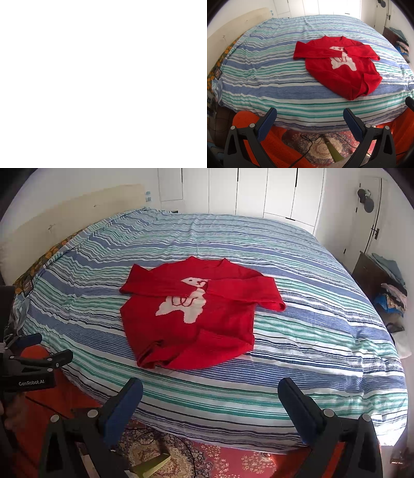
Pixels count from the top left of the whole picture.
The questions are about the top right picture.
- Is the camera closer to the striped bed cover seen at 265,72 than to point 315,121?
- Nope.
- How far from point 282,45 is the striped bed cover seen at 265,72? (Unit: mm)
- 250 millimetres.
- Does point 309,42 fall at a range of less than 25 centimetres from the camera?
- Nope.
